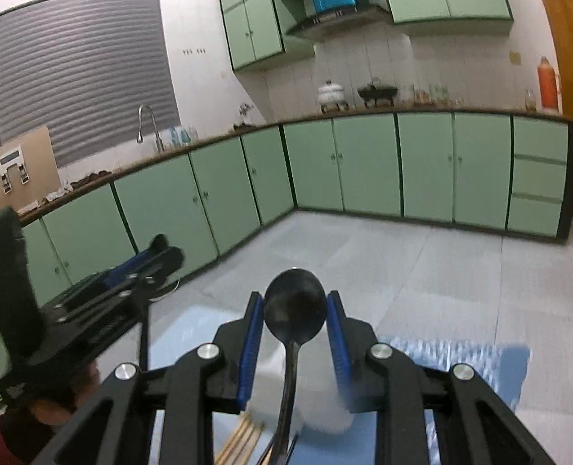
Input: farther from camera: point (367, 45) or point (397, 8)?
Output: point (367, 45)
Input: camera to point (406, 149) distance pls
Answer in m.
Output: 1.54 meters
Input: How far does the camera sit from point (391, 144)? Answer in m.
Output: 1.59 meters
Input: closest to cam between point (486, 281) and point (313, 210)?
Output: point (486, 281)
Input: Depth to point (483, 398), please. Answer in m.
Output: 0.05 meters
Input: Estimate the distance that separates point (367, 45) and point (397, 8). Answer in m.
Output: 0.64 meters
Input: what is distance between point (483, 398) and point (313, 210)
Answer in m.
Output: 2.29 meters
